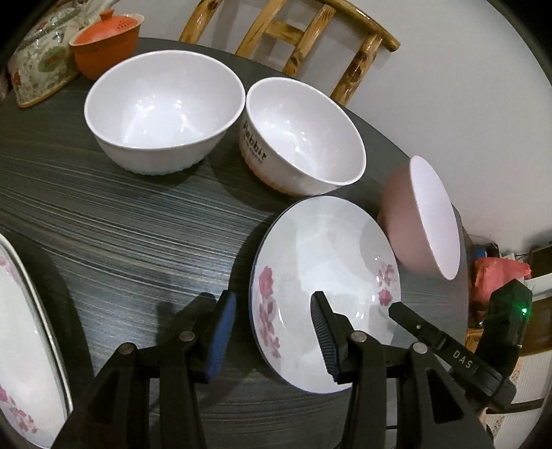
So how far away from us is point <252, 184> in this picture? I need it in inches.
7.1 inches.

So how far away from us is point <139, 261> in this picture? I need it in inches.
5.0 inches.

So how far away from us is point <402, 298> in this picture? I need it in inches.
9.4 inches.

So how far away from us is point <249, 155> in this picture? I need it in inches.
5.6 inches.

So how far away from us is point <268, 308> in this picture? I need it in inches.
5.8 inches.

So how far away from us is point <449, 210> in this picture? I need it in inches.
8.6 inches.

